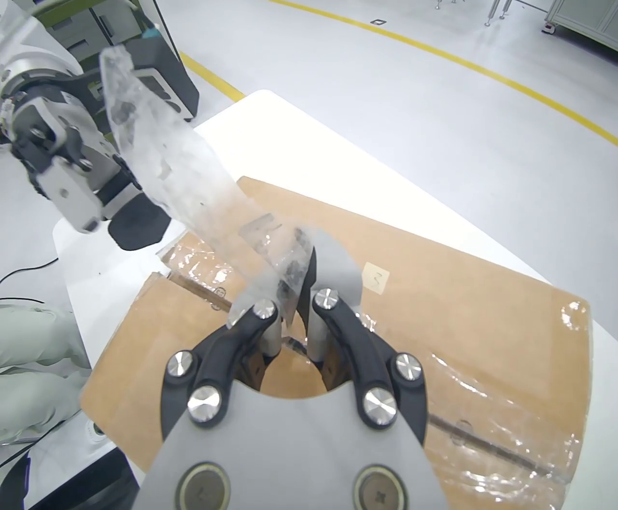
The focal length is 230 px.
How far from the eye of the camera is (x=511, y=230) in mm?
1033

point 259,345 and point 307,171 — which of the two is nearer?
point 259,345

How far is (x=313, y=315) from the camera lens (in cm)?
8.7

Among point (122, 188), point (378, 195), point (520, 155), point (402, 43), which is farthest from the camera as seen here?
point (402, 43)

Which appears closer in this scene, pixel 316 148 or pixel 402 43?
pixel 316 148

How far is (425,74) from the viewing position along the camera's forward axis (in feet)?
5.220

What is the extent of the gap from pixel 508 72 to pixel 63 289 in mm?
3173

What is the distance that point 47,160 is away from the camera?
146 mm

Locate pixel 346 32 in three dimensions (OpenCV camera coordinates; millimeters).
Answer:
(439, -1946, 1938)

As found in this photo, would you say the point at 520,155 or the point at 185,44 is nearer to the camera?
the point at 520,155

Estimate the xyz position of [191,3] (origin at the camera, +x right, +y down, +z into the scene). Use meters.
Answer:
(-1.304, -3.012, 2.565)

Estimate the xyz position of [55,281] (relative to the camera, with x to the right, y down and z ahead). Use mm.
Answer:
(-1162, 166, 1034)

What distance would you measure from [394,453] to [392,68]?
224.6cm

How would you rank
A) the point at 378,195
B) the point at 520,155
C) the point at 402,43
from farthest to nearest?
the point at 402,43 > the point at 520,155 > the point at 378,195

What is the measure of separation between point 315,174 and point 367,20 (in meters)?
2.661

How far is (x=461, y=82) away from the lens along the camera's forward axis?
5.003 feet

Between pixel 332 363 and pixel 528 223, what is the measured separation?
4.902ft

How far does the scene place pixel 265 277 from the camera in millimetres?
103

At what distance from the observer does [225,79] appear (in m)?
1.734

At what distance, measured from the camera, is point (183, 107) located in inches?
7.97

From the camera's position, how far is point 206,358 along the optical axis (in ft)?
0.220

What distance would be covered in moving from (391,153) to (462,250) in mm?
1129

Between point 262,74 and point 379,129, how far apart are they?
105.7 centimetres
